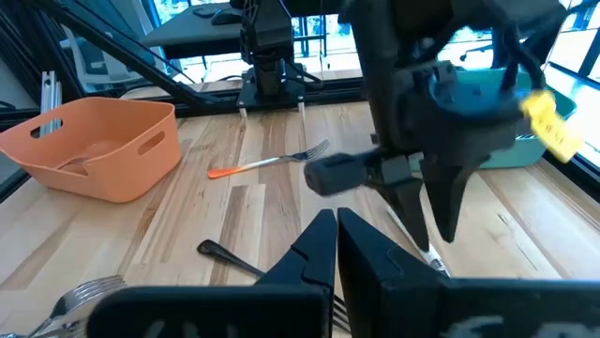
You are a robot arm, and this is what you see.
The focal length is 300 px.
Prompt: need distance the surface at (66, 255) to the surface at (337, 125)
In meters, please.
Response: It's about 0.398 m.

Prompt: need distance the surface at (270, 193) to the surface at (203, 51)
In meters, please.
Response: It's about 0.664 m.

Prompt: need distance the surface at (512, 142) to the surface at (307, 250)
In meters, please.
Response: It's about 0.170 m.

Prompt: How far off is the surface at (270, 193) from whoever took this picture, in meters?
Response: 0.380 m.

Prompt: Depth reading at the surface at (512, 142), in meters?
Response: 0.183 m or so.

